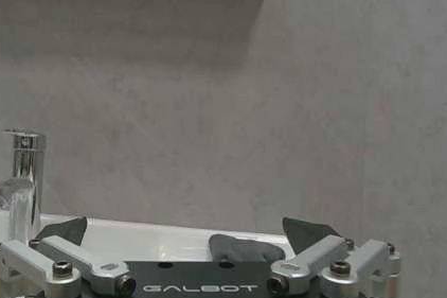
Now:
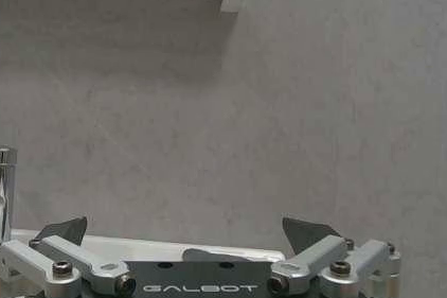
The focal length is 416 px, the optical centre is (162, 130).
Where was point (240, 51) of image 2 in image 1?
[266, 37]
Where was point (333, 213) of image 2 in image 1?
[359, 200]
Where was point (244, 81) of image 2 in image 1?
[269, 67]
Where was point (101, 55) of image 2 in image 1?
[126, 42]
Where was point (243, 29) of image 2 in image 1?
[269, 14]
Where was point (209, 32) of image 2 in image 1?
[234, 18]
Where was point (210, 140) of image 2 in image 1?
[235, 126]
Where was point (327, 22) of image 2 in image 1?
[355, 7]
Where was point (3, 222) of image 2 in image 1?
[33, 207]
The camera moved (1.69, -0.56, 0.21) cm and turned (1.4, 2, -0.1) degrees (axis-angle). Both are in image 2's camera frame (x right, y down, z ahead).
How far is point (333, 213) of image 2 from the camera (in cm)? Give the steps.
Match in image 1: (359, 200)
Lens distortion: small
Corrected for the turn = (359, 200) rotated by (-1.4, -2, 0.1) degrees = (342, 210)
Disparity in x = 342 - 333 = 9 px, too small to triangulate
Estimated depth ≈ 63.0 cm
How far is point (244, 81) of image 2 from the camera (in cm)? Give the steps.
Match in image 1: (269, 67)
Lens distortion: small
Corrected for the turn = (269, 67) rotated by (-1.4, -2, 0.1) degrees = (253, 78)
Disparity in x = 253 - 244 = 9 px, too small to triangulate
Estimated depth ≈ 64.5 cm
